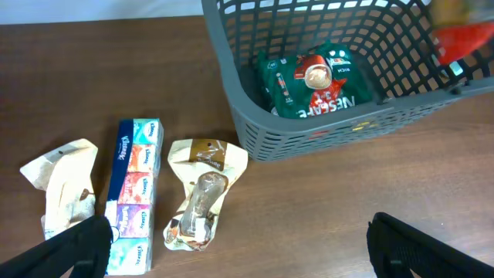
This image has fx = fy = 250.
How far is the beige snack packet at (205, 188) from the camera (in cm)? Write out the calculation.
True span: about 19.4 cm
Endpoints: (202, 249), (208, 139)
Span in the image = sqrt((208 - 202)^2 + (249 - 139)^2) = 110 px
Distance from the camera = focal length * true span / span in the image = 250 * 19.4 / 110 = 44.1 cm
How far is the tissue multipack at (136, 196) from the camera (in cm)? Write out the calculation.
True span: about 7.4 cm
Endpoints: (108, 194), (153, 198)
Span in the image = sqrt((153 - 108)^2 + (198 - 194)^2) = 45 px
Distance from the camera = focal length * true span / span in the image = 250 * 7.4 / 45 = 41.1 cm
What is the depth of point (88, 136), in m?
0.511
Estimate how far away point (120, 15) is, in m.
0.628
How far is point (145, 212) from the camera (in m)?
0.414
